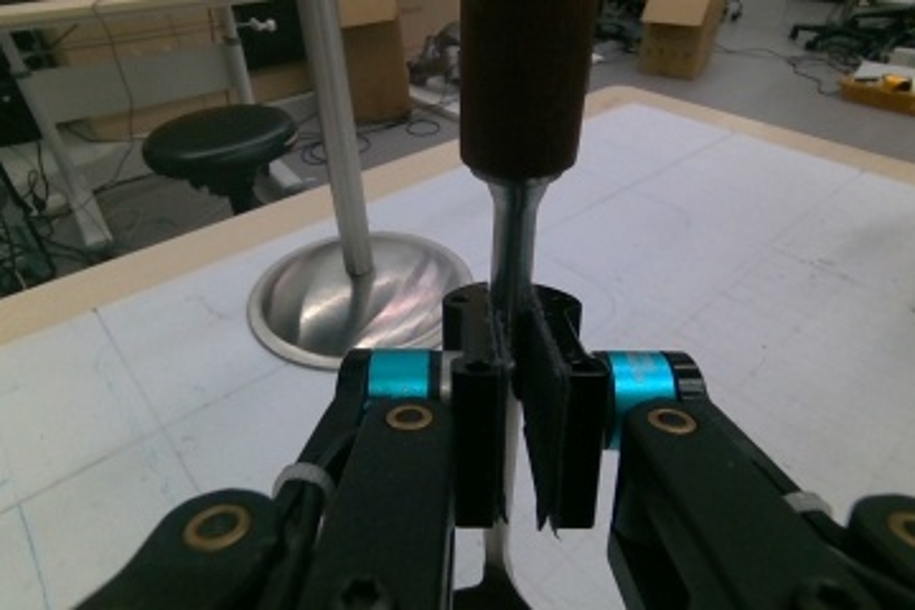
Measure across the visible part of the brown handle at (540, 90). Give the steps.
True size ≈ 2.0 cm
Edges: (461, 90), (585, 90)
Size in pixels = 585 − 461 = 124 px
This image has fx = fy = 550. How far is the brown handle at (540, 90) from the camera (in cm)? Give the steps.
Distance from the camera = focal length × true size / size in pixels = 550 × 2.0 / 124 = 8.9 cm
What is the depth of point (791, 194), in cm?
47.4
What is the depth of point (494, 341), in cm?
8.8
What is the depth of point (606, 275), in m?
0.385
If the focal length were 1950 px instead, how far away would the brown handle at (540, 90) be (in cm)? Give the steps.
Distance from the camera = focal length × true size / size in pixels = 1950 × 2.0 / 124 = 31.5 cm
